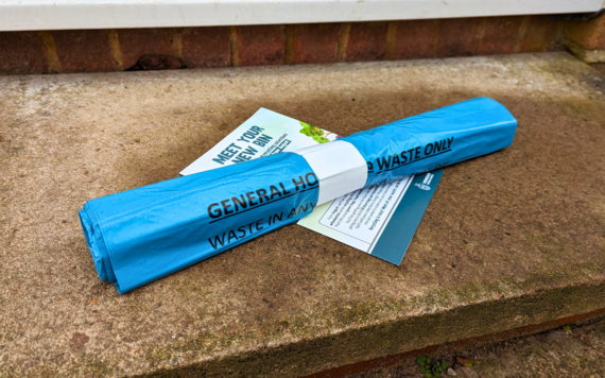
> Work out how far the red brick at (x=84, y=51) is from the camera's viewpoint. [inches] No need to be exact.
30 in
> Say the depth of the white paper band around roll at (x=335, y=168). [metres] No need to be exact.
0.57 m
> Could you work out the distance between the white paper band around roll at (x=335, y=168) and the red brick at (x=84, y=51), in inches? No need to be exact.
18 in
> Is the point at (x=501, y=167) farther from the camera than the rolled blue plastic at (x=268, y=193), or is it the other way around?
the point at (x=501, y=167)
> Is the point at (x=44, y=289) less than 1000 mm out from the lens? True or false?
true
